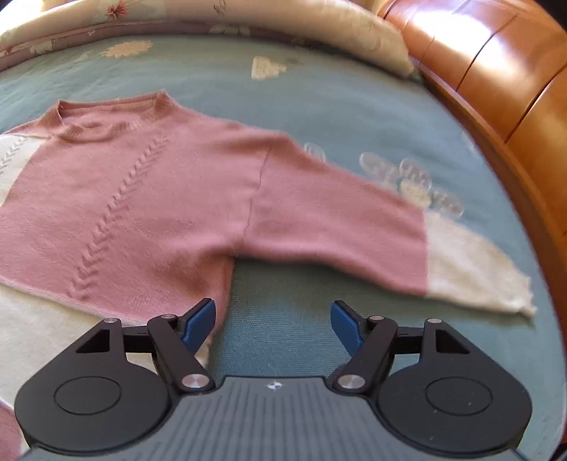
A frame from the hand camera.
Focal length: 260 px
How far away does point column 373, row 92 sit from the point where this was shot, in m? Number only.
0.471
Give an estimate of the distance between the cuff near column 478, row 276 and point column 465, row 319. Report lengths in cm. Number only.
5.9
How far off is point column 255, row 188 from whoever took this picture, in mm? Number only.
228
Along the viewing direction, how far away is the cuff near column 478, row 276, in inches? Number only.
8.8
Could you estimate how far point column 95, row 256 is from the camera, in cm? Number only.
16.9
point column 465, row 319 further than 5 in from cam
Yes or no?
Yes
